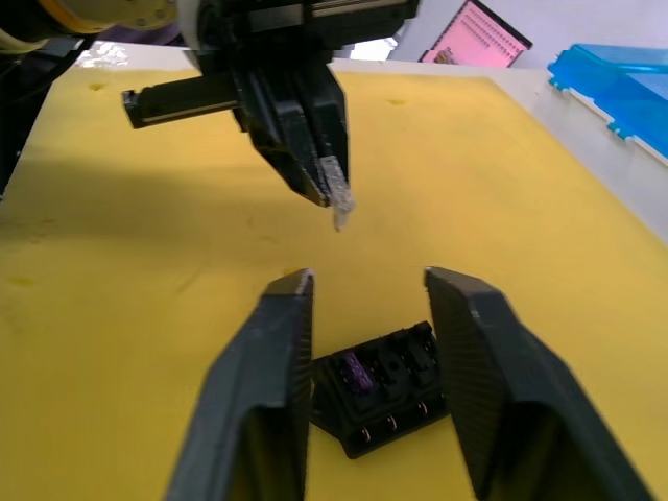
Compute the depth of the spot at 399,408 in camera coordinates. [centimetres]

Estimated at 19.5 centimeters.

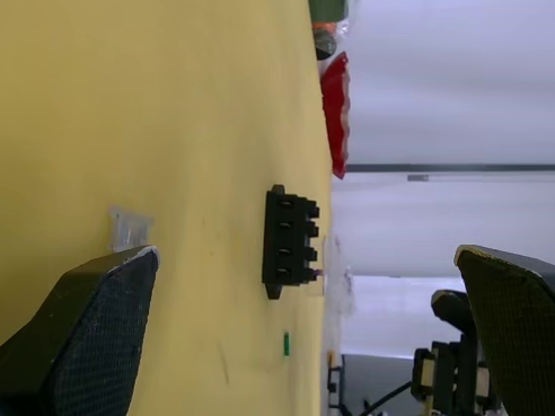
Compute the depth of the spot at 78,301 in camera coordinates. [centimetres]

Estimated at 6.6 centimeters.

